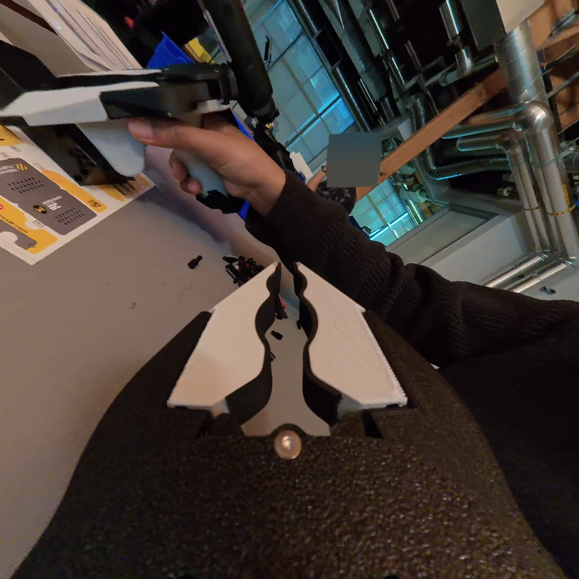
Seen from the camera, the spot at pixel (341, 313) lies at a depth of 9.5 centimeters.
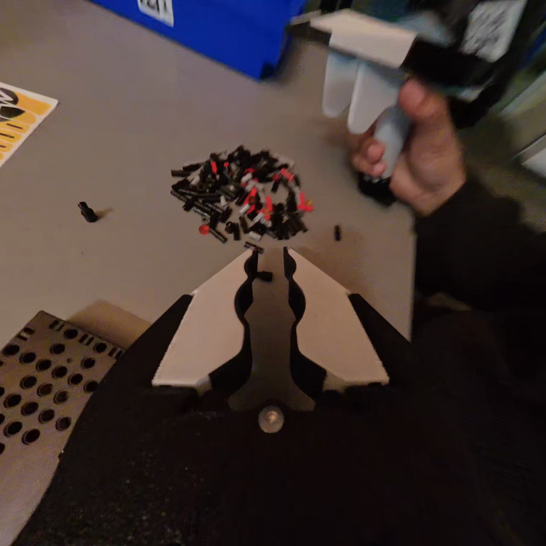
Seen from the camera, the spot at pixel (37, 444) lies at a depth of 9.9 centimeters.
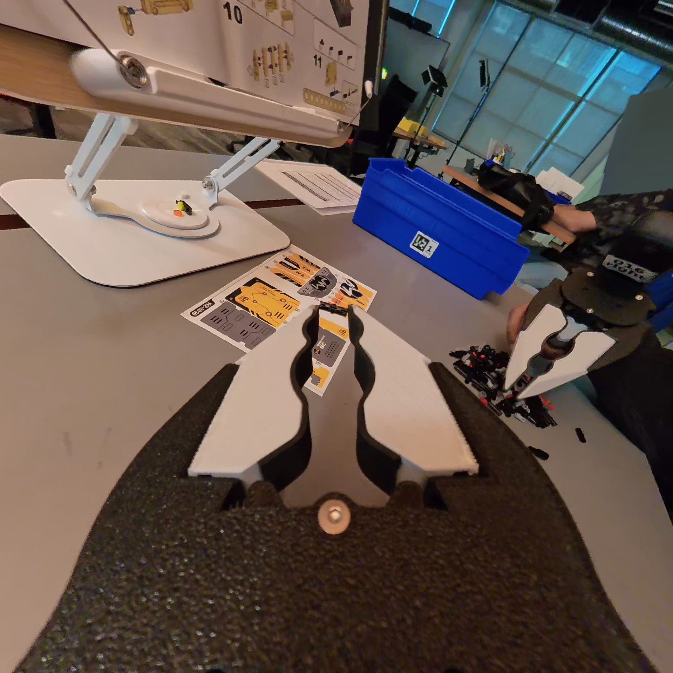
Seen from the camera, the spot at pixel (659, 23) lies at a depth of 370.7 centimeters.
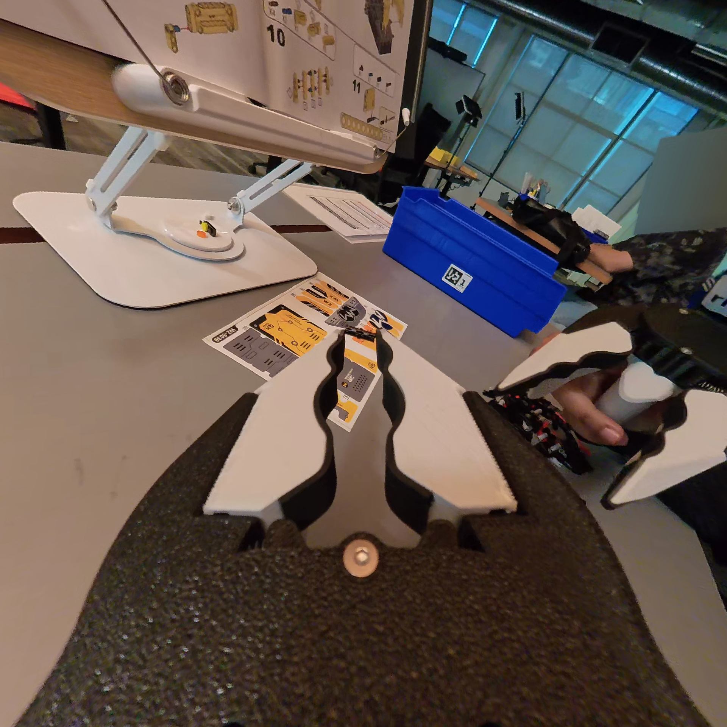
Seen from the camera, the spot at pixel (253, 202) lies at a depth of 34.7 centimeters.
